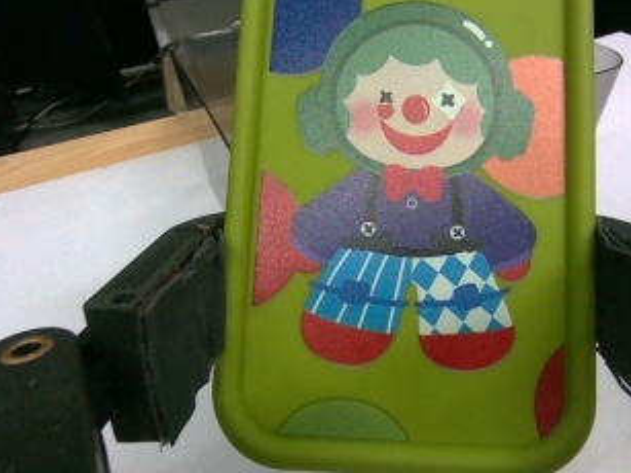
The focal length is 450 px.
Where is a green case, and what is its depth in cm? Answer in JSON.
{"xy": [405, 362], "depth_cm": 8.4}
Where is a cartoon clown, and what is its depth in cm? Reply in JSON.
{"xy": [414, 239], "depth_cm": 8.5}
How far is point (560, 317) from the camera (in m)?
0.09
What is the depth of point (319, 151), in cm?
8.7
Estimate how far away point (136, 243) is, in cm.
28.8
